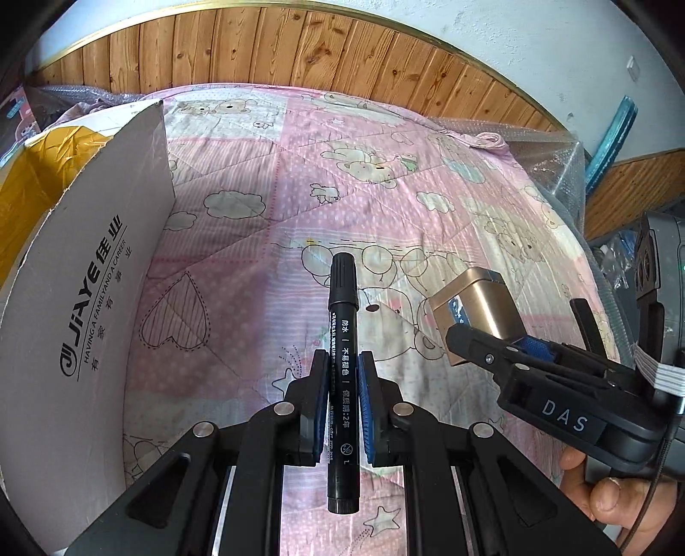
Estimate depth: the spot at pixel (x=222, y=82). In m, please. approx. 0.391m
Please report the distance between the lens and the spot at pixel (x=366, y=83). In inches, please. approx. 17.7in
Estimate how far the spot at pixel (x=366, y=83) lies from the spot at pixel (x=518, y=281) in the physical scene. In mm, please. approx. 506mm
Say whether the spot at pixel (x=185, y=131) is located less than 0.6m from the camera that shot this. yep
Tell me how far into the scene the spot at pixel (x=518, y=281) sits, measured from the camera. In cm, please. approx. 30.8cm
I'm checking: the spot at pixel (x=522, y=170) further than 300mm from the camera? yep
